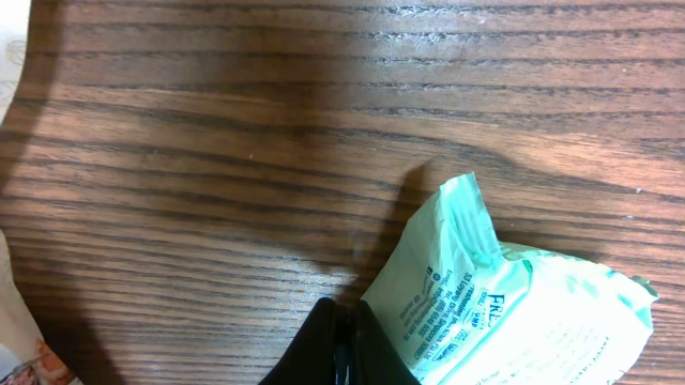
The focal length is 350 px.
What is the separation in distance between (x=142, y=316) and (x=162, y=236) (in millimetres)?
30

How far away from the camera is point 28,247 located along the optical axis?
9.9 centimetres

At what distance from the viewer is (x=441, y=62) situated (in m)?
0.087

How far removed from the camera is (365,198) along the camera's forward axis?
0.326 feet

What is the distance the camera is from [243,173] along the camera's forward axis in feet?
0.311

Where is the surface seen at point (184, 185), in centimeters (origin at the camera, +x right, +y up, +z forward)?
(-4.4, 0.2, 9.5)

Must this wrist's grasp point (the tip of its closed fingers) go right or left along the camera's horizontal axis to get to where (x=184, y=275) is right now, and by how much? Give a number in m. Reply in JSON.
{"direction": "left", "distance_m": 0.047}

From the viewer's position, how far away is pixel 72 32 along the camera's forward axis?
0.264 feet

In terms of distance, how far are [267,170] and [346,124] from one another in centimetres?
2.5

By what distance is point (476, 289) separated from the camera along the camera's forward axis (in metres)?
0.081

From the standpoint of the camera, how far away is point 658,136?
3.84 inches

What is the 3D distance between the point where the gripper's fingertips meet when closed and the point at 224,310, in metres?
0.040

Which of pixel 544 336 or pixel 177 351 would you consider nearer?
pixel 544 336

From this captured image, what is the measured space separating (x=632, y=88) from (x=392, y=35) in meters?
0.067

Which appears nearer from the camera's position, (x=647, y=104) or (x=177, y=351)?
(x=647, y=104)

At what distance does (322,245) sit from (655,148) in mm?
100

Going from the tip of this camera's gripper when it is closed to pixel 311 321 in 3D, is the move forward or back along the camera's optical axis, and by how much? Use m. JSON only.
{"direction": "back", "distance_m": 0.018}

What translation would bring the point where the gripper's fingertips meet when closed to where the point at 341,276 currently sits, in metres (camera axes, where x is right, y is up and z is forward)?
(0.000, 0.008, 0.013)

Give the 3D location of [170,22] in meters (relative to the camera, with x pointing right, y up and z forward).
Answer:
(-0.041, 0.040, 0.081)

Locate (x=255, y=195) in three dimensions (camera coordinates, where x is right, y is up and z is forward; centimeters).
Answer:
(-2.5, -0.1, 9.7)

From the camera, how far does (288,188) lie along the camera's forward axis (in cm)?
9.7

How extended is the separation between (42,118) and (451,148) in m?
0.106

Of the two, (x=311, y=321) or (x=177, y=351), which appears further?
(x=177, y=351)

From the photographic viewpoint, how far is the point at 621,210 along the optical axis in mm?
105

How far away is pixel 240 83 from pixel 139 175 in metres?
0.038
